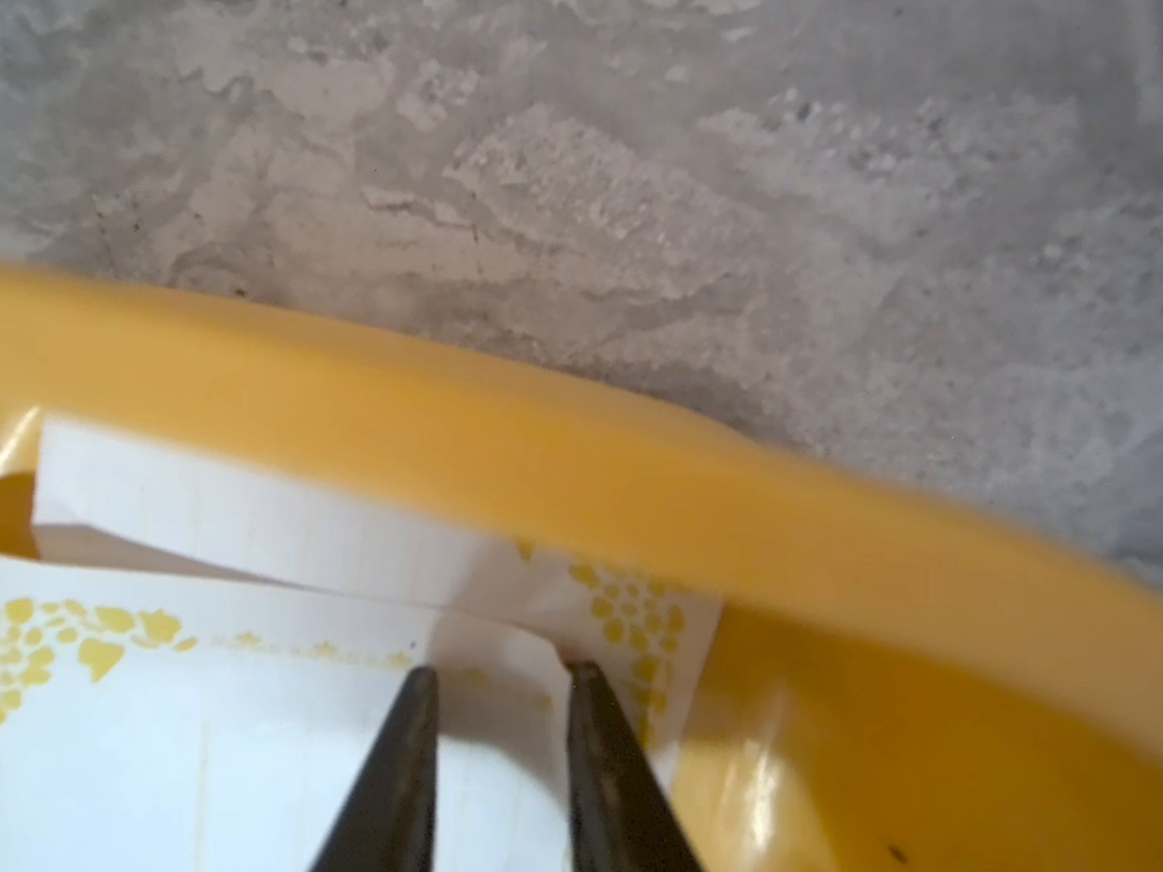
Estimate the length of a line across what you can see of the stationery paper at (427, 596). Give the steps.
Actual size ≈ 9.7 cm
Edge pixels: (41, 457), (693, 692)
Size in the image = sqrt((693 - 41)^2 + (692 - 457)^2) = 693 px
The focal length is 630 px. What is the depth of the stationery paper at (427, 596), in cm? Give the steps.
Depth = focal length * actual size / size in the image = 630 * 9.7 / 693 = 8.8 cm
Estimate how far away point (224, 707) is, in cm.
9.2
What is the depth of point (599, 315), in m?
0.092
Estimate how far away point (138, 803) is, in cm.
9.6
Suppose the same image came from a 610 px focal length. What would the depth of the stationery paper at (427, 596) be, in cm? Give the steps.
Depth = focal length * actual size / size in the image = 610 * 9.7 / 693 = 8.5 cm
